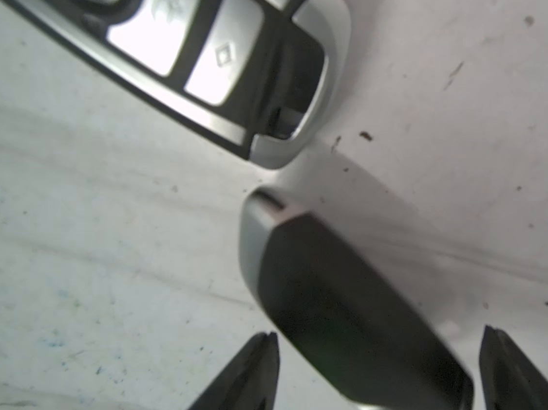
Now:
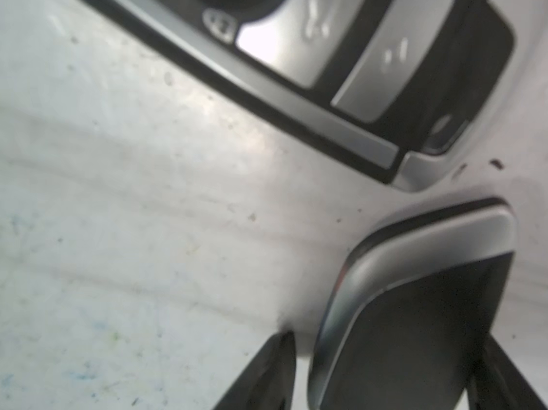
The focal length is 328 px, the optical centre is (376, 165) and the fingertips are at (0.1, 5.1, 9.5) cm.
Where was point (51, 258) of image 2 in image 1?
[19, 229]
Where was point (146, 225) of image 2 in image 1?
[91, 198]
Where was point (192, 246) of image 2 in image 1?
[130, 216]
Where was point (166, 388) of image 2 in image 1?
[124, 356]
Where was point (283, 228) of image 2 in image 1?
[200, 199]
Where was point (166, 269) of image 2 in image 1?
[111, 238]
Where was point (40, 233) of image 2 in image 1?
[9, 206]
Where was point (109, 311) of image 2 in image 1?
[69, 279]
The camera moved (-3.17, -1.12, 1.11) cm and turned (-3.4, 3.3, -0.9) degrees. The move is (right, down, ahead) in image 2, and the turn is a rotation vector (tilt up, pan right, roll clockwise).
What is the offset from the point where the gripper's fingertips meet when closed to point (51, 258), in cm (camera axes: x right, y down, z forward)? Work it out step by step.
Match in image 1: (19, 229)
Lens distortion: small
Corrected for the turn = (19, 229) rotated by (3.4, -3.3, 0.9) degrees = (-22, 207)
Disparity in x = -22 - 51 = -73 px
Pixels from centre = -22 - 376 = -398 px
Depth = (focal length * move right - pixels from centre * move ahead) / disparity = (328 * (-3.17) - (-398) * 1.11) / (-73) = (-1039.76 - (-441.78)) / (-73) = -597.98 / (-73) = 8.2 cm
Right of the camera = (x - centre x) * depth / focal length = (51 - 376) * 8.2 / 328 = -8.1 cm
Down from the camera = (y - centre y) * depth / focal length = (258 - 165) * 8.2 / 328 = 2.3 cm
Offset = (right, down, depth) - fingertips = (-8.1, 2.3, 8.2) - (0.1, 5.1, 9.5) = (-8.2, -2.8, -1.3) cm
Between the fingers? no
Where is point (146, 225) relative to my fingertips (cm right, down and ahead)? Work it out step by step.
Match in image 1: (91, 198)
Lens distortion: small
Corrected for the turn = (91, 198) rotated by (3.4, -3.3, 0.9) degrees = (57, 175)
Disparity in x = 57 - 146 = -89 px
Pixels from centre = 57 - 376 = -319 px
Depth = (focal length * move right - pixels from centre * move ahead) / disparity = (328 * (-3.17) - (-319) * 1.11) / (-89) = (-1039.76 - (-354.09)) / (-89) = -685.67 / (-89) = 7.7 cm
Right of the camera = (x - centre x) * depth / focal length = (146 - 376) * 7.7 / 328 = -5.4 cm
Down from the camera = (y - centre y) * depth / focal length = (225 - 165) * 7.7 / 328 = 1.4 cm
Offset = (right, down, depth) - fingertips = (-5.4, 1.4, 7.7) - (0.1, 5.1, 9.5) = (-5.5, -3.7, -1.8) cm
Between the fingers? no
